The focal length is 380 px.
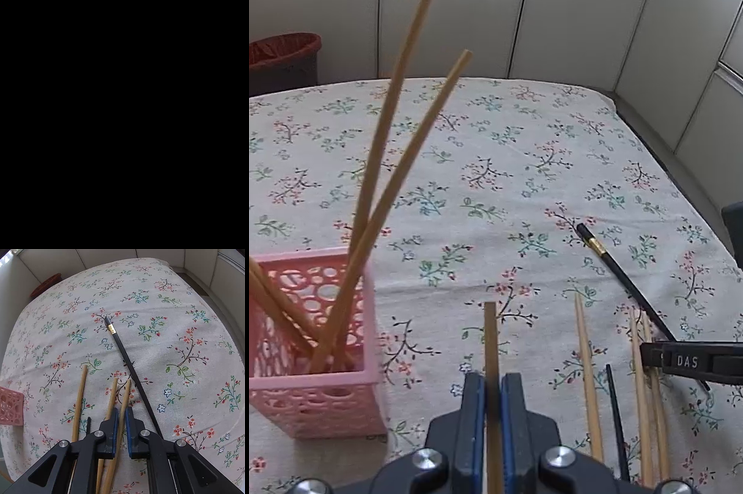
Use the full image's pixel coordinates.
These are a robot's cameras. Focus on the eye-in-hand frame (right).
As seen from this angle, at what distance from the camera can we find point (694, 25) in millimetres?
812

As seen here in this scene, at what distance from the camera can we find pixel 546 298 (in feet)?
1.004

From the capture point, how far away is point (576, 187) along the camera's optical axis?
0.412 m

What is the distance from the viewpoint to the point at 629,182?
43.9 cm

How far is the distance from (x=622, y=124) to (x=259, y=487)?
2.003ft

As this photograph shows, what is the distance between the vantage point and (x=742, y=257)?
0.561 ft

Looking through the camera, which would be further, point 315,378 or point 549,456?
point 315,378

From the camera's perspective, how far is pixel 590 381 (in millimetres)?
259

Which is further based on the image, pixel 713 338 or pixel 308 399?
pixel 713 338

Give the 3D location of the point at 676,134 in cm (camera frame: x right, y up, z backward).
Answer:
(52.9, 34.4, -99.3)

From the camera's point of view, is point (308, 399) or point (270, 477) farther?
point (270, 477)

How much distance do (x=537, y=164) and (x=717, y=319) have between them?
10.18 inches

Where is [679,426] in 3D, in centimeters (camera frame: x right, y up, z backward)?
(14.4, -13.4, -24.1)

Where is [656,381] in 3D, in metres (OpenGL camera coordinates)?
(0.128, -0.103, -0.264)

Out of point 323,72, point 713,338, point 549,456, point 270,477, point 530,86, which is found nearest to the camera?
point 549,456

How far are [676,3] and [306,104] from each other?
3.392 feet

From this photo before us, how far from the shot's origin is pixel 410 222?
0.336 meters

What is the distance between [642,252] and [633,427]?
0.181m

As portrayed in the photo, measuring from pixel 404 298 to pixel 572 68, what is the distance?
3.668 feet

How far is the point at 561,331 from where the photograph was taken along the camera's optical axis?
0.288m

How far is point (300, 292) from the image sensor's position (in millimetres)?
192

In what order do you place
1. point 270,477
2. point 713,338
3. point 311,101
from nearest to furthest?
1. point 270,477
2. point 713,338
3. point 311,101

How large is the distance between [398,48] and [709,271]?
0.980 m
